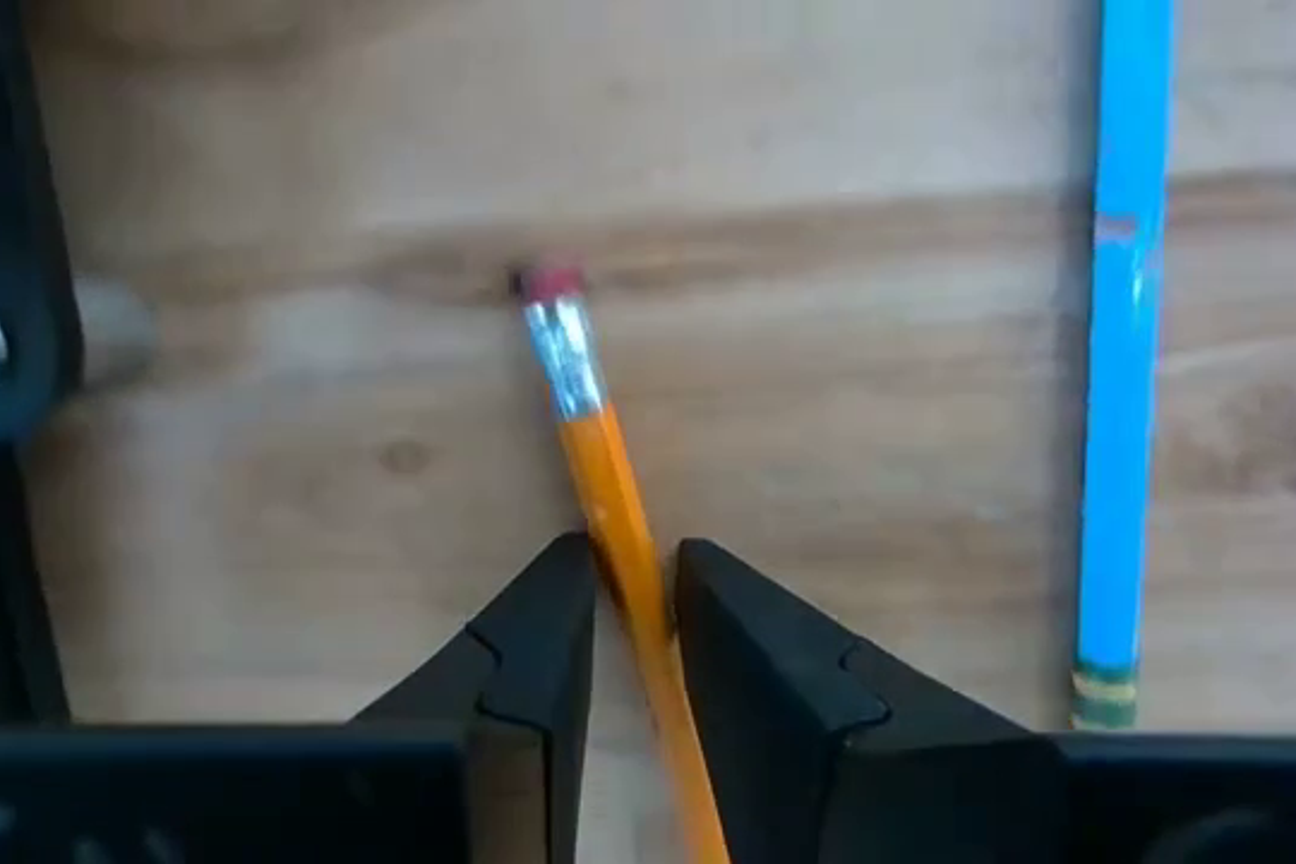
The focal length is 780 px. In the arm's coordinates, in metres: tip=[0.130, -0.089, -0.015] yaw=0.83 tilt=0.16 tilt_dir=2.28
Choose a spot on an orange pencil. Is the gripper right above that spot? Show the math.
Orange pencil: pixel (601, 469)
Going straight down, the gripper lands at: (646, 574)
Error right in the image ≈ -0.007 m
Error up in the image ≈ 0.017 m
Image right, in the arm's axes = (cos(yaw), sin(yaw)) = (cos(0.83), sin(0.83)) = (0.675, 0.738)
Image up, in the arm's axes = (-sin(yaw), cos(yaw)) = (-0.738, 0.675)
Move = error right × image right + error up × image up = -0.007 × (0.675, 0.738) + 0.017 × (-0.738, 0.675) = (-0.017, 0.006) m
New position = tip + move = (0.130, -0.089) + (-0.017, 0.006) = (0.113, -0.083) m
Length of the move = √((-0.017)² + 0.006²) = 0.018 m
Lined up (within 0.02 m)? 0.018 < 0.02, so yes
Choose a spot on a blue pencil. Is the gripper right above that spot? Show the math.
Blue pencil: pixel (1119, 361)
Going straight down, the gripper lands at: (646, 574)
Error right in the image ≈ 0.059 m
Error up in the image ≈ 0.031 m
Image right, in the arm's axes = (cos(yaw), sin(yaw)) = (cos(0.83), sin(0.83)) = (0.675, 0.738)
Image up, in the arm's axes = (-sin(yaw), cos(yaw)) = (-0.738, 0.675)
Move = error right × image right + error up × image up = 0.059 × (0.675, 0.738) + 0.031 × (-0.738, 0.675) = (0.017, 0.064) m
New position = tip + move = (0.130, -0.089) + (0.017, 0.064) = (0.147, -0.025) m
Length of the move = √(0.017² + 0.064²) = 0.066 m
Lined up (within 0.02 m)? 0.066 ≥ 0.02, so no
